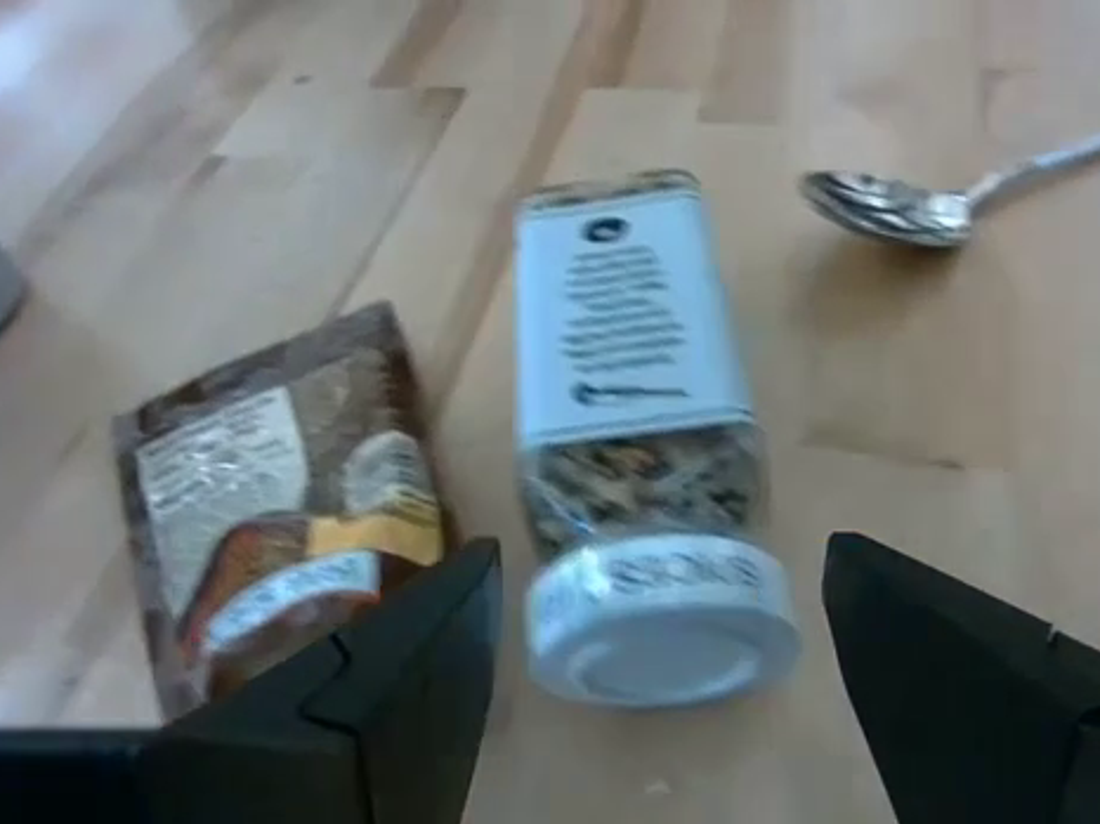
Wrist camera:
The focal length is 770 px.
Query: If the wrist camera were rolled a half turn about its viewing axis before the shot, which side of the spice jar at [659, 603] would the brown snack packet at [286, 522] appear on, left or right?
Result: Right
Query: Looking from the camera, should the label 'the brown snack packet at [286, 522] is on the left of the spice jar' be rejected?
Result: No
